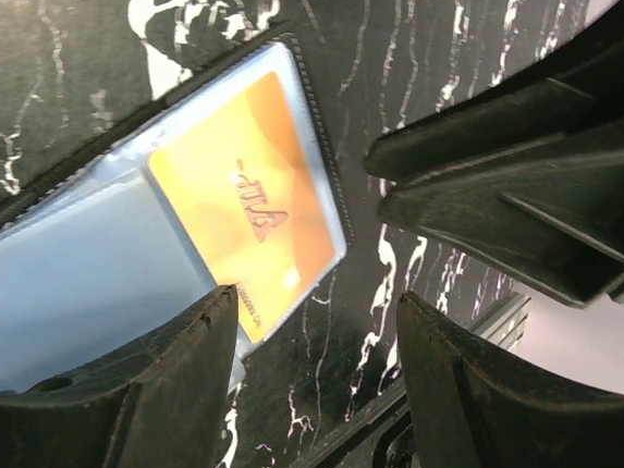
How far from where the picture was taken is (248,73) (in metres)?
0.147

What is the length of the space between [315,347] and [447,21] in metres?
0.190

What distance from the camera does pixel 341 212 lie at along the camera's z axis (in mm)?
212

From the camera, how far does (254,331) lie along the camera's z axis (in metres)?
0.178

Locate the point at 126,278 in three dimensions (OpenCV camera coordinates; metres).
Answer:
(-0.051, 0.012, 0.131)

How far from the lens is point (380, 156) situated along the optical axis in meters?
0.163

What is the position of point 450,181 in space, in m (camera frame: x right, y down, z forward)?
(0.041, -0.016, 0.140)

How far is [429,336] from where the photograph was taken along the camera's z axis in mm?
104

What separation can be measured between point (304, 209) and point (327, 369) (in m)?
0.107

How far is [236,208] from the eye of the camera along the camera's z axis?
15.6cm

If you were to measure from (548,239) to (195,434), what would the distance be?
126 millimetres

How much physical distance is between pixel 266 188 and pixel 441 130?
2.47 inches

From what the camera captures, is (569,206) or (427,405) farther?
(569,206)

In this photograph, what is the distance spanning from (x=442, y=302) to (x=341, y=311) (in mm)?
152

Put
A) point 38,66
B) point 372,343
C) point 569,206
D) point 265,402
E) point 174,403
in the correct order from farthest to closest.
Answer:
point 372,343 → point 265,402 → point 569,206 → point 38,66 → point 174,403

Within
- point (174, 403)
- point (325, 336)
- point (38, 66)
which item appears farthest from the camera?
point (325, 336)

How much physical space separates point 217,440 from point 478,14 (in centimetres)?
28.3

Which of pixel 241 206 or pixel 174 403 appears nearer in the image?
pixel 174 403

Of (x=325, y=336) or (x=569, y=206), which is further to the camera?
(x=325, y=336)

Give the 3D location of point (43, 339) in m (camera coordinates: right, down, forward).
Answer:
(-0.066, 0.026, 0.116)

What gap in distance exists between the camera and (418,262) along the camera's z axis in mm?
312

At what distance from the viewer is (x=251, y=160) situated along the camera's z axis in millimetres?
155

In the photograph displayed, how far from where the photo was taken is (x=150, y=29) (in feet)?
0.421
